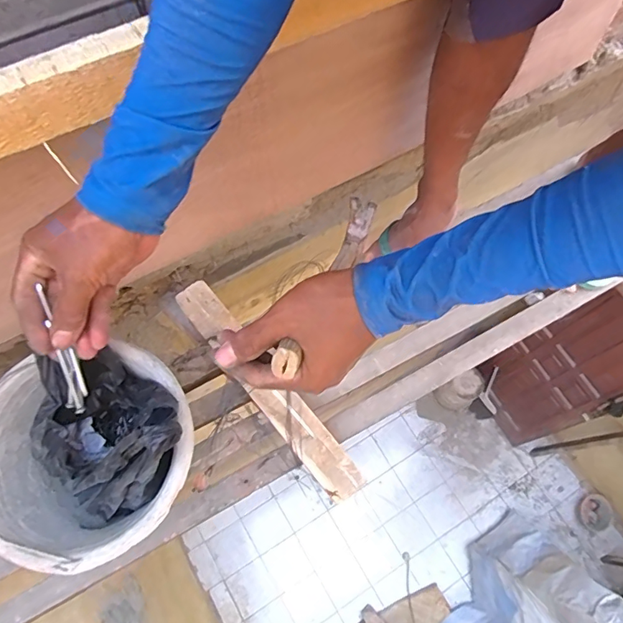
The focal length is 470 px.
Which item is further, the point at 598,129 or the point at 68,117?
the point at 598,129

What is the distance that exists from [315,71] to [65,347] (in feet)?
1.37

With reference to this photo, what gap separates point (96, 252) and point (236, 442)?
0.44 m

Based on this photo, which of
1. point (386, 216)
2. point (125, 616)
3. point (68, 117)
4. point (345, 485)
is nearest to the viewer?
point (68, 117)

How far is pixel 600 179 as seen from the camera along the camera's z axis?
0.28m

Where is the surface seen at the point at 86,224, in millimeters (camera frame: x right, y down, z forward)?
(-162, -62, 341)

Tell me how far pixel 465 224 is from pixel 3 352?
0.74 m

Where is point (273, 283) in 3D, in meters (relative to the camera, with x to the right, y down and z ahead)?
(-0.091, -0.067, 1.131)

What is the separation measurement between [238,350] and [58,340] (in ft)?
0.50

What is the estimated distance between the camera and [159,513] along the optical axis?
53.3 centimetres

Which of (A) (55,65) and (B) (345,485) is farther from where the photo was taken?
(B) (345,485)

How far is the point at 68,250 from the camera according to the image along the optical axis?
1.141ft

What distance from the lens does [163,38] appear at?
12.37 inches

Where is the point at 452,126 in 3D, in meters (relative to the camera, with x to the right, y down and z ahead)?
(0.190, -0.250, 0.643)

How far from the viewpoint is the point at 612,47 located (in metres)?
0.94

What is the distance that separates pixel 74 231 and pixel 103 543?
374 millimetres

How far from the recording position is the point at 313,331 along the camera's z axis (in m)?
0.33

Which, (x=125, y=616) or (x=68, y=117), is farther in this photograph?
(x=125, y=616)

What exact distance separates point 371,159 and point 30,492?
683 mm

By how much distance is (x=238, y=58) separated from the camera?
13.34 inches

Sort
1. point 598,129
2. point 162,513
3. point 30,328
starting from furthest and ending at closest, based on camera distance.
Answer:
point 598,129 > point 162,513 > point 30,328

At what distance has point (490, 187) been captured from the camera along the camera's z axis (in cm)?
137.5

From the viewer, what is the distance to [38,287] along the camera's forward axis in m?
0.37
